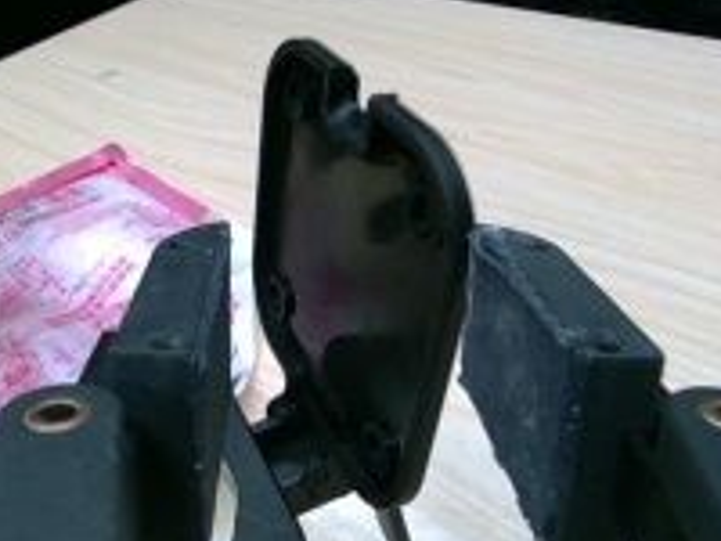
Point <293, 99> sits 6.1 in from the camera.
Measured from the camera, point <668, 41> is 20.0 in away.
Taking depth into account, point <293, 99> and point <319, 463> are 2.9 in apart.
